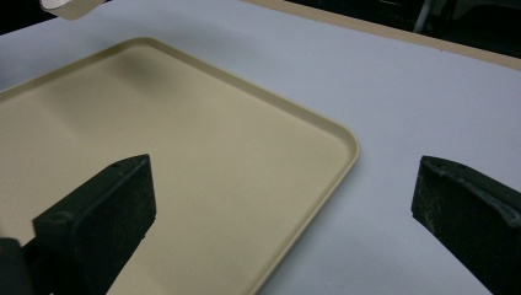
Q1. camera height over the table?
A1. 7.6 in

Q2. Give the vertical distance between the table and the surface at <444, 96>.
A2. 0.0 in

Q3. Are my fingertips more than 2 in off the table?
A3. yep

